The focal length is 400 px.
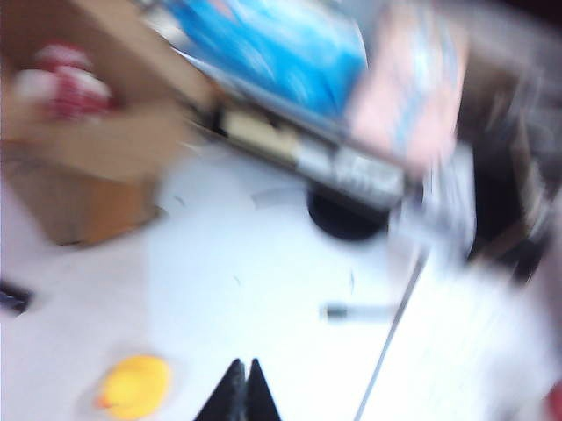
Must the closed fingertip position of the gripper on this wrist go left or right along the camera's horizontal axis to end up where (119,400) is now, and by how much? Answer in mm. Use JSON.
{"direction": "left", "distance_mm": 110}

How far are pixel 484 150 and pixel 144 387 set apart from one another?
441mm

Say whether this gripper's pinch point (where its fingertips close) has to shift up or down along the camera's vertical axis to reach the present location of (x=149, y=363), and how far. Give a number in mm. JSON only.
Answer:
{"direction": "down", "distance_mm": 86}

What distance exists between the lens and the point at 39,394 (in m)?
0.305

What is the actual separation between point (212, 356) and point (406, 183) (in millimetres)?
264

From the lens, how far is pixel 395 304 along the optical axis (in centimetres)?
43.4

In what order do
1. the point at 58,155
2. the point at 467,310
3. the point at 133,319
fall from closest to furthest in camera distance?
1. the point at 58,155
2. the point at 133,319
3. the point at 467,310

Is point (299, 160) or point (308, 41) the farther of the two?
point (299, 160)

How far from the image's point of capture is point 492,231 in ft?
1.577

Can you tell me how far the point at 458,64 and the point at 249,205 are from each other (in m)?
0.271

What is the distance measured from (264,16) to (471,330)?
1.308 ft

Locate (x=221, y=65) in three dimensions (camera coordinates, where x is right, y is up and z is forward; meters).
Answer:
(-0.066, 0.149, 0.414)

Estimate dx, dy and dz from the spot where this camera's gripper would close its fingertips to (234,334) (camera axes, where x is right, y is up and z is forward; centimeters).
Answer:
(-3.8, -7.9, 27.4)

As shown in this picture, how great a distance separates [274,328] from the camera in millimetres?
383

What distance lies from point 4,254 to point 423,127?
0.403 meters

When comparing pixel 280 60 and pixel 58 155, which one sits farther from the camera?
pixel 280 60

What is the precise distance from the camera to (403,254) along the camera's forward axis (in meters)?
0.481

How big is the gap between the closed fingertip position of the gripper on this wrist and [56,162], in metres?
0.227

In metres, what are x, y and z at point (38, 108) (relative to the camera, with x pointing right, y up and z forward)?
(-0.183, 0.075, 0.296)

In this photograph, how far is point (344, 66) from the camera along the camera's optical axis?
0.401 m

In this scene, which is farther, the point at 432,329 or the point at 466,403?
the point at 432,329

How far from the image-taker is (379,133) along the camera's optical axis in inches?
15.11

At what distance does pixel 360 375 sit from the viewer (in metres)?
0.375

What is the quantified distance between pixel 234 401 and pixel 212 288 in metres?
0.319

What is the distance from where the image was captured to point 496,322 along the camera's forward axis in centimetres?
45.1

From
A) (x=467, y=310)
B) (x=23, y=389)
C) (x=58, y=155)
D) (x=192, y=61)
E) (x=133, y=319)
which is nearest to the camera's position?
(x=58, y=155)

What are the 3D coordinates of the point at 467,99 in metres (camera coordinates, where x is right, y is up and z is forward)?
(0.240, 0.145, 0.531)
